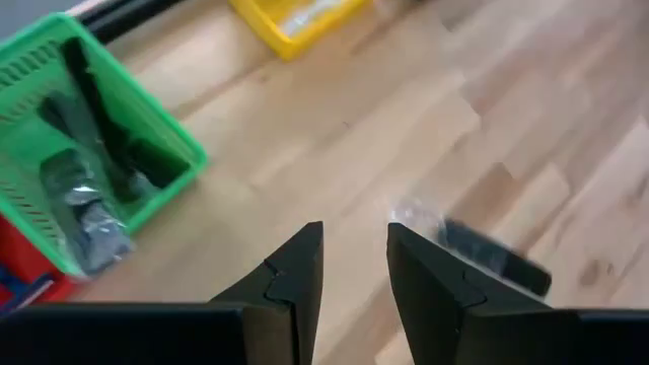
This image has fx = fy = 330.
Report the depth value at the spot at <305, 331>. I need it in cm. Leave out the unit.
7.4
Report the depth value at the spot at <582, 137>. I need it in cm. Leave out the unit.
37.3
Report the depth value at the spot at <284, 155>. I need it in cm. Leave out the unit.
30.1
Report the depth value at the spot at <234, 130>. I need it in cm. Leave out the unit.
29.7
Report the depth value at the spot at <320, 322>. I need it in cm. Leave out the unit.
27.9
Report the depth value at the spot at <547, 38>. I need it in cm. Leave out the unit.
39.3
